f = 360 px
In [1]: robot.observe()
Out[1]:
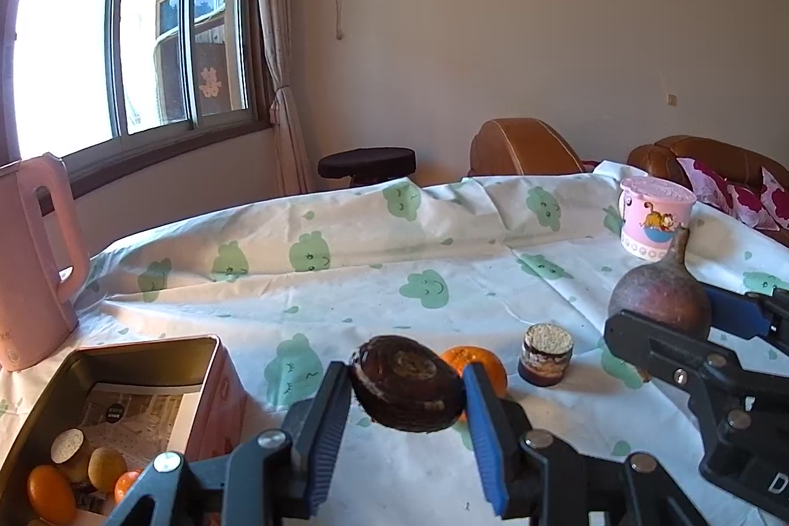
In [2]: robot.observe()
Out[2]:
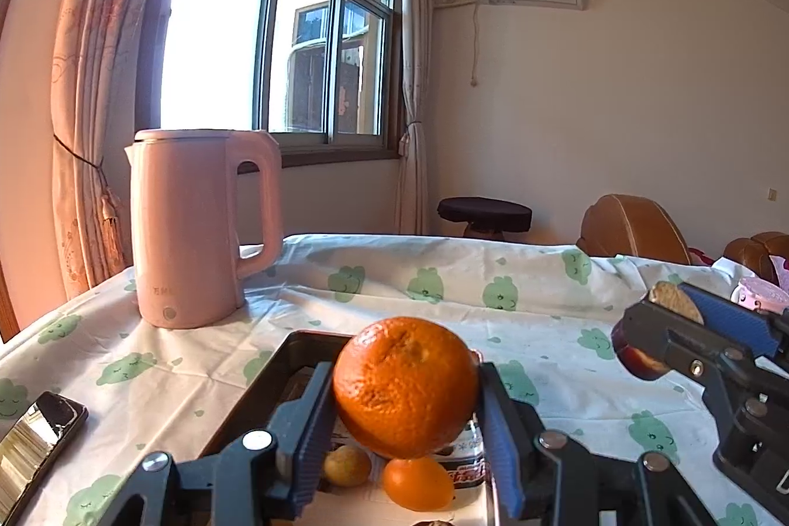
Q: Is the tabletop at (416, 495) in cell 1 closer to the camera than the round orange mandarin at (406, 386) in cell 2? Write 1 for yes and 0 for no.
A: 0
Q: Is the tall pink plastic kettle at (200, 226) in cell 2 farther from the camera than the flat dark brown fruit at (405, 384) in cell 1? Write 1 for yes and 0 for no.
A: 1
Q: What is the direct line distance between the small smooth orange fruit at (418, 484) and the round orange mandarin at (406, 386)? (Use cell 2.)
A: ~0.105 m
